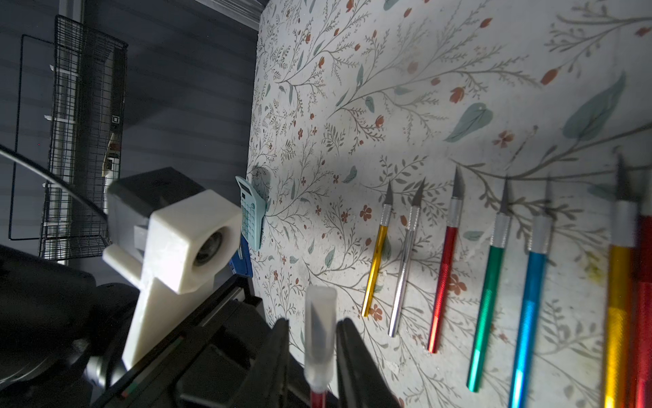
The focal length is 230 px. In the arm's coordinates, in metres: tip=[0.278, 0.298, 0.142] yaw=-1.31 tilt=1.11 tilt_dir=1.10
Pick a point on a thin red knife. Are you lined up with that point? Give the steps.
Thin red knife: at (456, 200)
Going straight down, the gripper lands at: (466, 296)
Error right in the picture ≈ 0.003 m
Error up in the picture ≈ 0.064 m
Picture right, in the arm's axes = (cos(yaw), sin(yaw)) = (cos(-1.31), sin(-1.31)) = (0.258, -0.966)
Picture up, in the arm's axes = (-sin(yaw), cos(yaw)) = (0.966, 0.258)
Move = error right × picture right + error up × picture up = 0.003 × (0.258, -0.966) + 0.064 × (0.966, 0.258) = (0.063, 0.014) m
New position = tip + move = (0.278, 0.298) + (0.063, 0.014) = (0.341, 0.312) m
Length of the move = √(0.063² + 0.014²) = 0.065 m
Lined up (within 0.02 m)? 0.065 ≥ 0.02, so no
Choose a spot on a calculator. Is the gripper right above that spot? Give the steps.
Calculator: at (252, 204)
Going straight down, the gripper lands at: (466, 296)
Error right in the picture ≈ -0.392 m
Error up in the picture ≈ 0.112 m
Picture right, in the arm's axes = (cos(yaw), sin(yaw)) = (cos(-1.31), sin(-1.31)) = (0.258, -0.966)
Picture up, in the arm's axes = (-sin(yaw), cos(yaw)) = (0.966, 0.258)
Move = error right × picture right + error up × picture up = -0.392 × (0.258, -0.966) + 0.112 × (0.966, 0.258) = (0.007, 0.408) m
New position = tip + move = (0.278, 0.298) + (0.007, 0.408) = (0.285, 0.706) m
Length of the move = √(0.007² + 0.408²) = 0.408 m
Lined up (within 0.02 m)? 0.408 ≥ 0.02, so no
